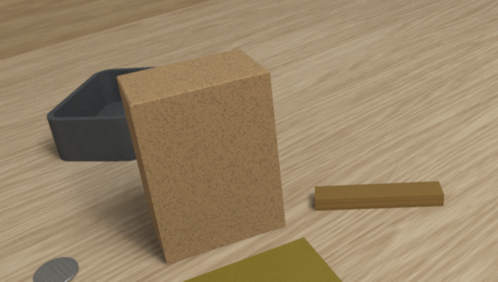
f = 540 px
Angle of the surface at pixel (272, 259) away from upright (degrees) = 90
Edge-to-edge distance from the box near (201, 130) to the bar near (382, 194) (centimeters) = 2.1
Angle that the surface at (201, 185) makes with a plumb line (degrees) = 0
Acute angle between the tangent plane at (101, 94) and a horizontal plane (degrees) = 90
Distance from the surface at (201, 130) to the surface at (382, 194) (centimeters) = 11.2
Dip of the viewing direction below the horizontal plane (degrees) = 28
